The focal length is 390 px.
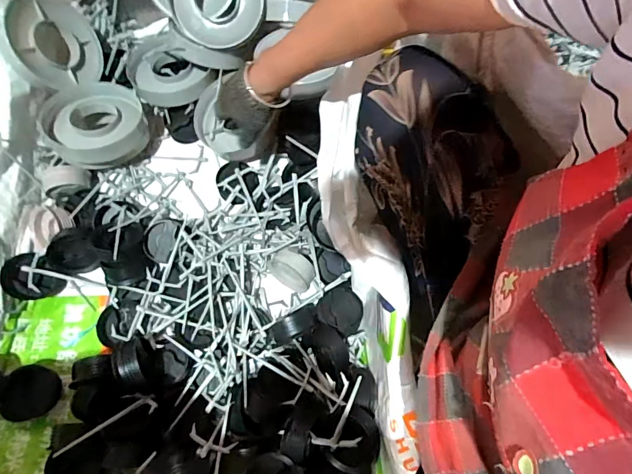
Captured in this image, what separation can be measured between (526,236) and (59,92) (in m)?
0.754

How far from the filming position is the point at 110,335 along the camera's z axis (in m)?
0.589

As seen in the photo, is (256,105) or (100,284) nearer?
(256,105)

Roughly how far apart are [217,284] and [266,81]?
312 mm

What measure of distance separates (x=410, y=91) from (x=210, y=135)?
448mm

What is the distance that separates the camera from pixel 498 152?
354 millimetres

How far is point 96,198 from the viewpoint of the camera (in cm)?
65.7

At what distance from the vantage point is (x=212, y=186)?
0.716m

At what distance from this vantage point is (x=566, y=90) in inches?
12.80

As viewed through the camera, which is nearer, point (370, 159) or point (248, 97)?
point (370, 159)

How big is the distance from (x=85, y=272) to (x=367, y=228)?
18.72 inches

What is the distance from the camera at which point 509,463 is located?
0.672 ft

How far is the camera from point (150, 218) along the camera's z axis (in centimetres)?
67.5

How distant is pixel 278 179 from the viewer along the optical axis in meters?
0.710

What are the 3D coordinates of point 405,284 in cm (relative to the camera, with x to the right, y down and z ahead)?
(10.9, 5.8, 47.0)

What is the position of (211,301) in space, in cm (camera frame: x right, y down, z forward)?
(-16.0, 9.9, 59.2)

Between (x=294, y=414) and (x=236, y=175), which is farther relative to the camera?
(x=236, y=175)

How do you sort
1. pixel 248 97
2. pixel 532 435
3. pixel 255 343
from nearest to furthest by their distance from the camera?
pixel 532 435 → pixel 248 97 → pixel 255 343

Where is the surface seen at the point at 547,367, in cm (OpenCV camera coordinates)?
(10.9, 6.1, 18.2)

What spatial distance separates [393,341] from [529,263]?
10.02 inches

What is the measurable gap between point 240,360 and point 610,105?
1.686 feet

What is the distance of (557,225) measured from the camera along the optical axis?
227 millimetres

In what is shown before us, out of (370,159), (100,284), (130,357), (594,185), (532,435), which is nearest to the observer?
(532,435)
